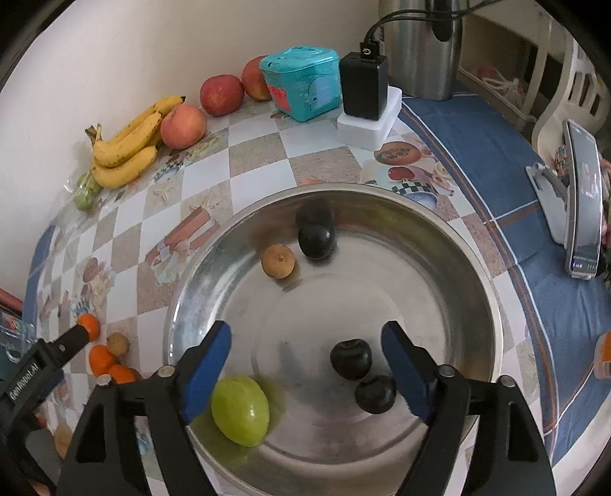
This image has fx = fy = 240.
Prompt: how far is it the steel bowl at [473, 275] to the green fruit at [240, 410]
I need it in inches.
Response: 6.8in

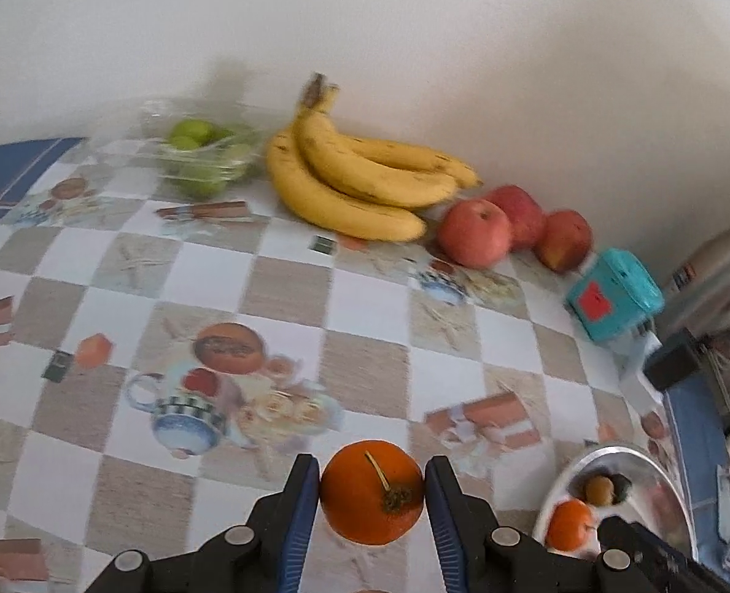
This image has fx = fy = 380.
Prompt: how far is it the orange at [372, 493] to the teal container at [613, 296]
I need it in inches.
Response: 14.1in

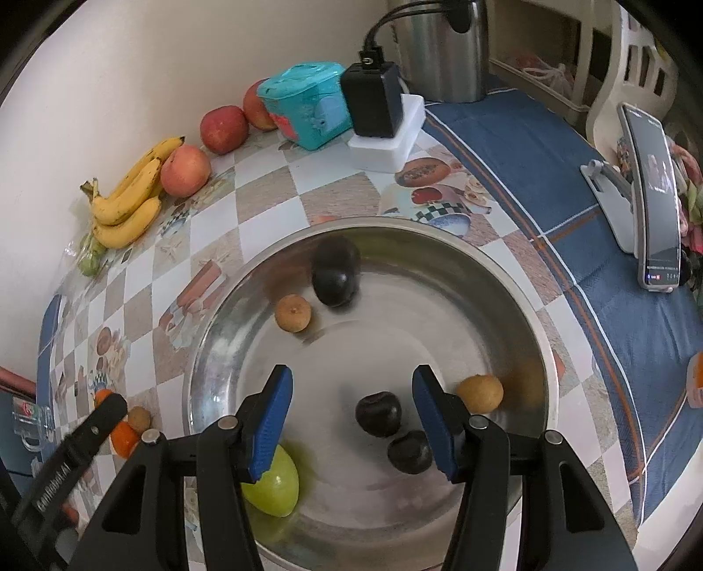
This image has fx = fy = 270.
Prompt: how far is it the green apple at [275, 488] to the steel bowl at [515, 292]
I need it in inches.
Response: 6.9in

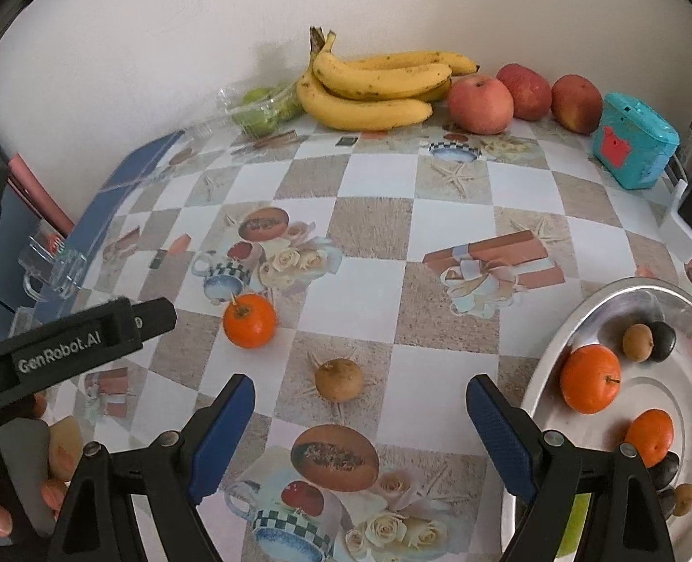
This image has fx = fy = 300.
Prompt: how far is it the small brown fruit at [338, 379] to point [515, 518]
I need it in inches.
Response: 4.7in

